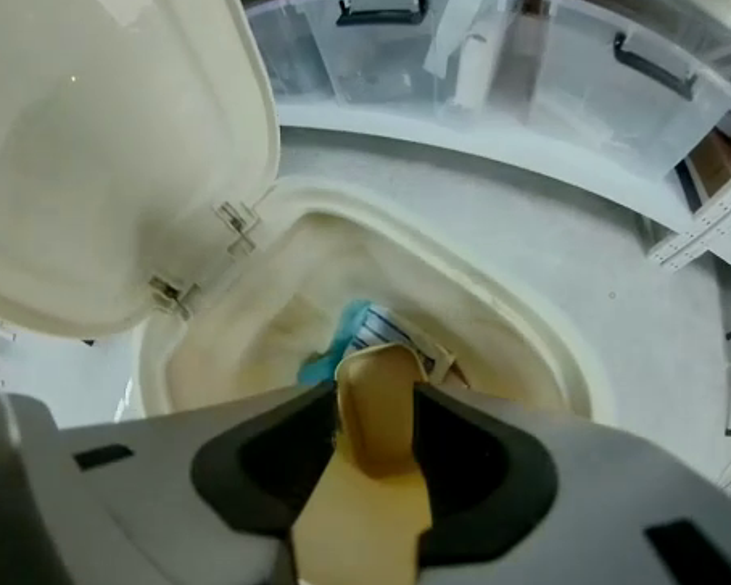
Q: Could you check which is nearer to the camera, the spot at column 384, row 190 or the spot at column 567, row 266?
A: spot at column 567, row 266
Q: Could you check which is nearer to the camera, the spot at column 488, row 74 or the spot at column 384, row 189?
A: spot at column 488, row 74
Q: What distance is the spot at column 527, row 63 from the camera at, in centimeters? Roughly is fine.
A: 28
